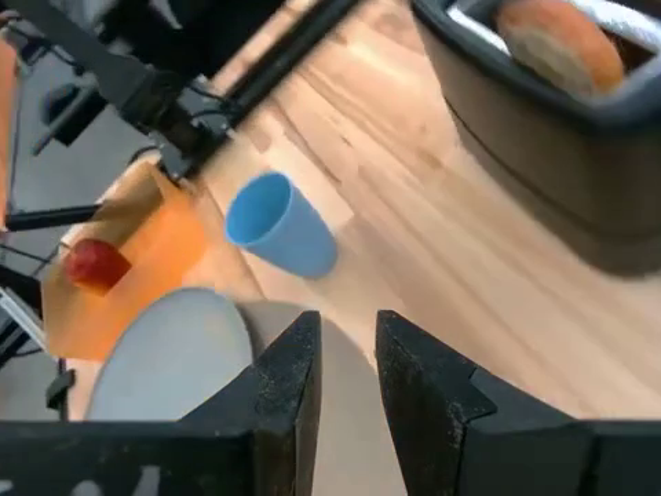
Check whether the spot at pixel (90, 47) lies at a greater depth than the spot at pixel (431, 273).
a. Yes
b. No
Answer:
a
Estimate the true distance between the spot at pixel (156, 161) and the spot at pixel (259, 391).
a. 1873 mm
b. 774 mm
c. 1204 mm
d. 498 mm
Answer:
b
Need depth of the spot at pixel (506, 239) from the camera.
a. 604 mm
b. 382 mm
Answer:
b
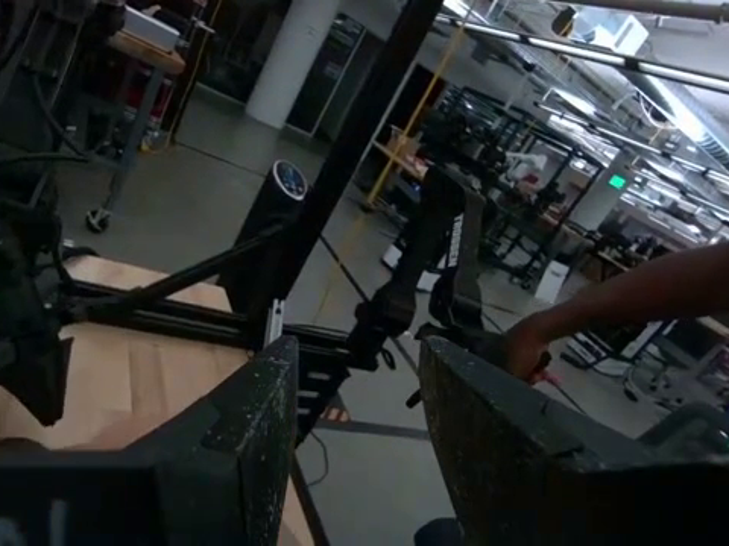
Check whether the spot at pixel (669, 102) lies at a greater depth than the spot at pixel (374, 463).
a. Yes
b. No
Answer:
a
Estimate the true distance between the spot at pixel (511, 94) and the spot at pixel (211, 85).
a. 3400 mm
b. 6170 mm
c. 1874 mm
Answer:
a
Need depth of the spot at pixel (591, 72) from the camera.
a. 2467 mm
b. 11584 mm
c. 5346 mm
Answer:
c
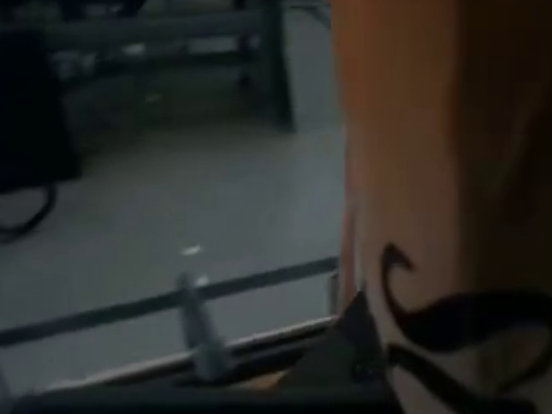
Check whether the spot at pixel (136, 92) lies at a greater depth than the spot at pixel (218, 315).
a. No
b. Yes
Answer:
b
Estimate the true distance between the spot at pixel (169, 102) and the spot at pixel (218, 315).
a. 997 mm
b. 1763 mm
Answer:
b
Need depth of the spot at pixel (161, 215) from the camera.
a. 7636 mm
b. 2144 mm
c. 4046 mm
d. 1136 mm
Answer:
b
